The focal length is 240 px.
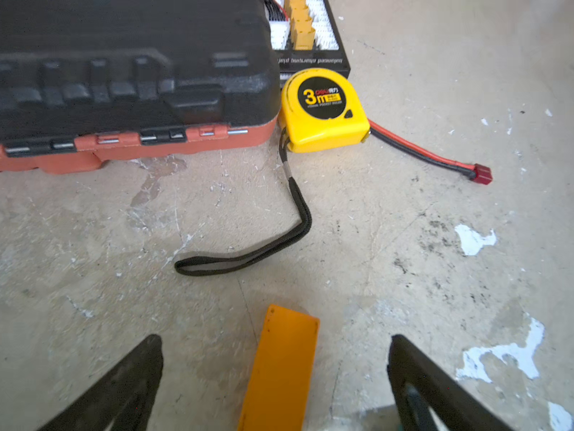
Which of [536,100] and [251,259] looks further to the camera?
[536,100]

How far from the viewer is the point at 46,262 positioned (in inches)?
5.22

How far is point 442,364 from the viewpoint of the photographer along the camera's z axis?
0.144m

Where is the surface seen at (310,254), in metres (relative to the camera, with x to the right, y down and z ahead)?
(0.015, 0.023, 0.156)

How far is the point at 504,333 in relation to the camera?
0.155 metres

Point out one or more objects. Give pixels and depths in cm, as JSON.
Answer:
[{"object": "orange block", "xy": [279, 373], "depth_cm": 11.8}, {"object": "tape measure", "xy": [324, 110], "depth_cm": 16.7}, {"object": "black tool case", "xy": [81, 74], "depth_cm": 11.1}]

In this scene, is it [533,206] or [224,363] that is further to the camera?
[533,206]

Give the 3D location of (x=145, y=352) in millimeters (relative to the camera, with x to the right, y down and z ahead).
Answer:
(-49, 44, 81)

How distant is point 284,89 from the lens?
0.168m

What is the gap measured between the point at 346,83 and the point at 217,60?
3.78 inches

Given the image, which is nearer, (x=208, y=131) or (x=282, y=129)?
(x=208, y=131)

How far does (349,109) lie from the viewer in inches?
6.66

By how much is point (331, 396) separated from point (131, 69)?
0.613 ft

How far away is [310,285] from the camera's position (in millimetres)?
149

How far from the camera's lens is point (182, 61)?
0.121 m

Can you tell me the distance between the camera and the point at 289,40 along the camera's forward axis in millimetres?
202

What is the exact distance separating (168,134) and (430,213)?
0.181 metres

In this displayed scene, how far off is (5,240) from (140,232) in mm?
75
